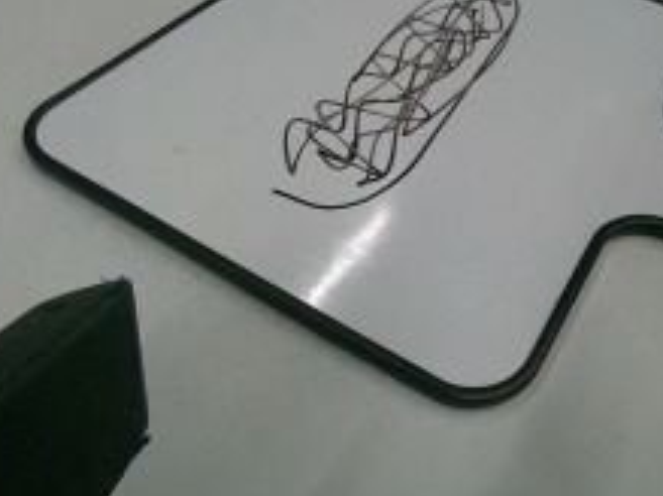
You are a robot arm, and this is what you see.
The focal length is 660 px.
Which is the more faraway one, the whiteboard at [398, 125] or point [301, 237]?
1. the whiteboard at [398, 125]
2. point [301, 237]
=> 1
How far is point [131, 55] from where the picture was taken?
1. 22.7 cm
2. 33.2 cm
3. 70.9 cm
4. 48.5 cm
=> 1
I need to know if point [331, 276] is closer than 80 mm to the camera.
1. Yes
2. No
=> 2
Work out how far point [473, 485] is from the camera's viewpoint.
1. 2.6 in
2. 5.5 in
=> 2
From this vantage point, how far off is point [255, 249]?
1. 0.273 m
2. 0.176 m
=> 2
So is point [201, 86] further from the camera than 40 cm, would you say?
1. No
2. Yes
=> 1
